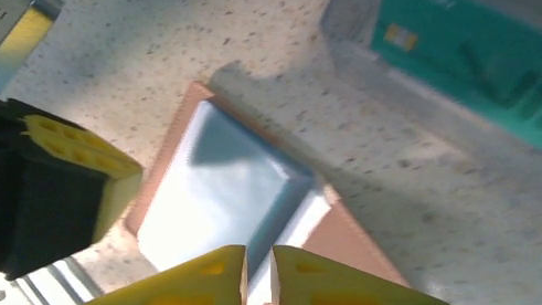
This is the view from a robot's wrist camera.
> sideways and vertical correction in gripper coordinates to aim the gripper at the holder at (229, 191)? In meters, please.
left by 0.013 / down by 0.057
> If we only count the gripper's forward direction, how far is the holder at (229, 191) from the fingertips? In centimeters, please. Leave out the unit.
10.1
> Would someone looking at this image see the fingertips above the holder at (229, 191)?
no
